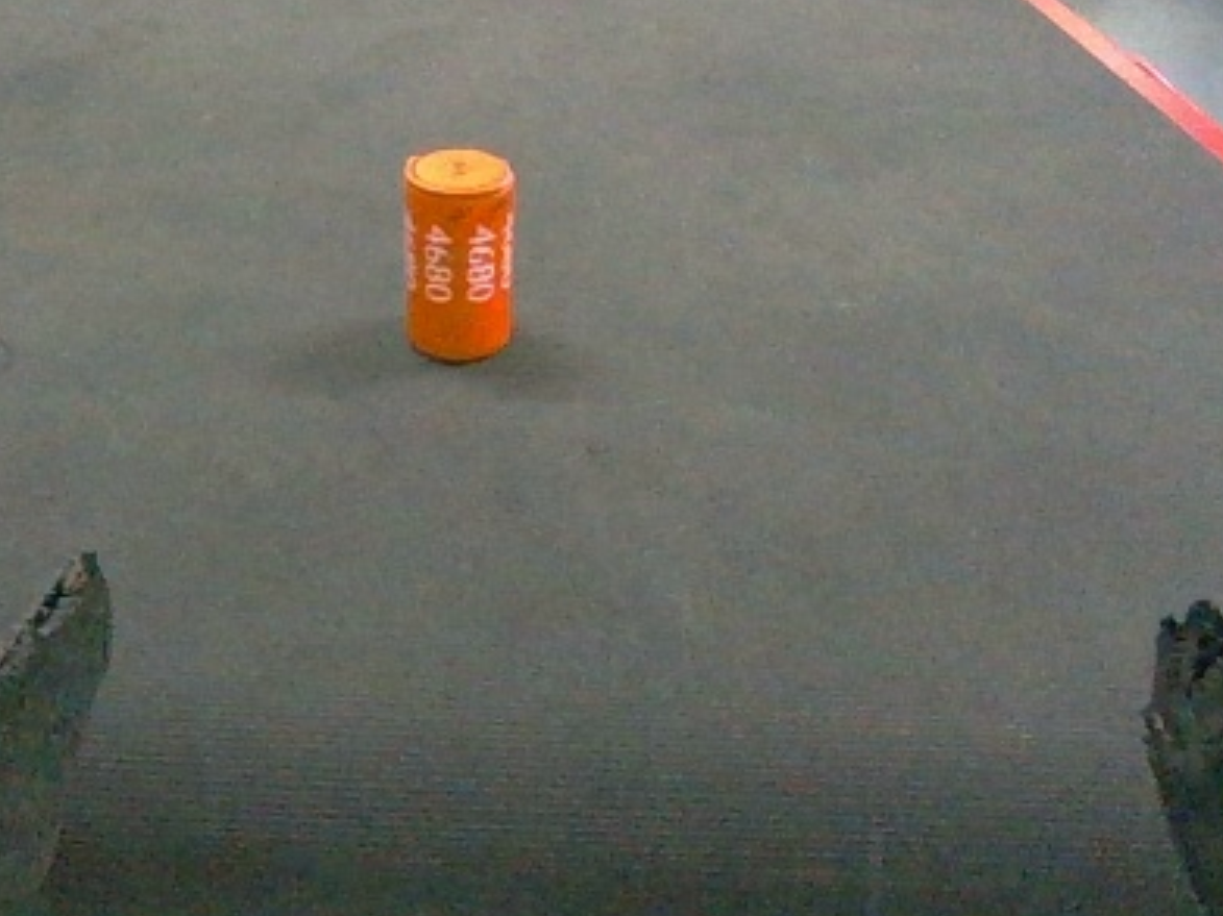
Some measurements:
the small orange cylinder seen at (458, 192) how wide 4.3cm.
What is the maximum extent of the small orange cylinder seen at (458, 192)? 8.8cm.
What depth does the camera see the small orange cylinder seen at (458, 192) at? 50.1cm.
